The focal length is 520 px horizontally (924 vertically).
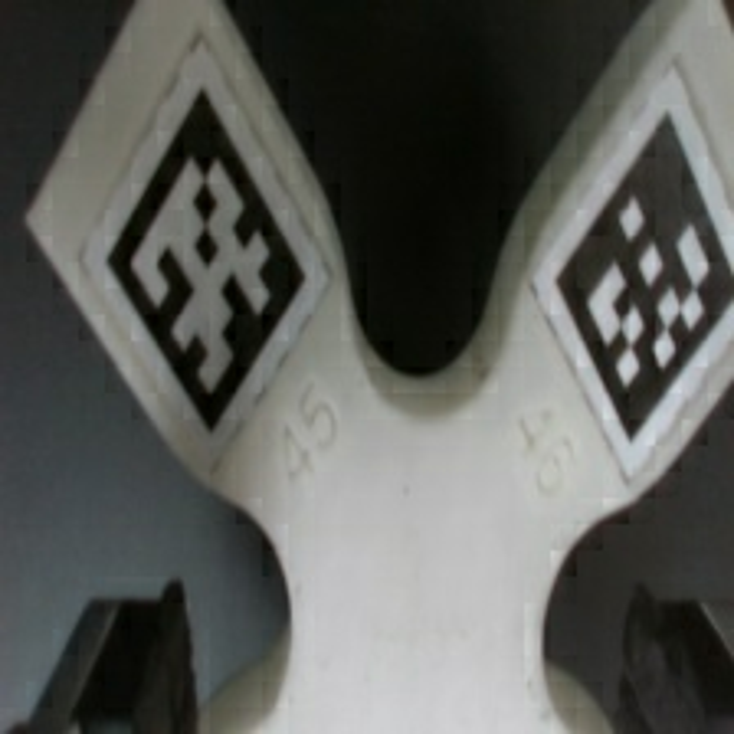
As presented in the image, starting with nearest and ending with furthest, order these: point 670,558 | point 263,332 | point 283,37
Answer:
point 263,332 < point 283,37 < point 670,558

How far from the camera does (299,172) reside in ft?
0.240

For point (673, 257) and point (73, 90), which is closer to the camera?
point (673, 257)

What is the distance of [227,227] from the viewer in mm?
72

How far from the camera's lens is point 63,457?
0.387 feet

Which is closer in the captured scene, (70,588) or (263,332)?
(263,332)

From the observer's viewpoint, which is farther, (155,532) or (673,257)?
(155,532)

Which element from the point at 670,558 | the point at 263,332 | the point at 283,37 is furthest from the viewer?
the point at 670,558

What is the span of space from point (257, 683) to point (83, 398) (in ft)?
0.192

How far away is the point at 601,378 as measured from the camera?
7.7 cm

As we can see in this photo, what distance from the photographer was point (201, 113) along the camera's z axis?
0.069m

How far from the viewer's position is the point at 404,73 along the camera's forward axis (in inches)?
4.19

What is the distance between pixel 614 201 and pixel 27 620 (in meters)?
0.136

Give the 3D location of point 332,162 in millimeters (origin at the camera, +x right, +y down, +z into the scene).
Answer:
(-8, -24, 109)

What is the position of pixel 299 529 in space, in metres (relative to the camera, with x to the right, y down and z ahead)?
(-0.011, 0.014, 0.079)

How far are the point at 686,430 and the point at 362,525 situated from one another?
0.163ft

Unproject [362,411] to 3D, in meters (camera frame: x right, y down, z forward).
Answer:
(-0.002, 0.004, 0.076)

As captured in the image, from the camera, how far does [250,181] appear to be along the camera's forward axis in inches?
2.79

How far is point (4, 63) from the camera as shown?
0.105m

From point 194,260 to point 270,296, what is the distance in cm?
1.1

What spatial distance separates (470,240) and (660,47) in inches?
1.80

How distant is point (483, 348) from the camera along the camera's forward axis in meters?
0.081
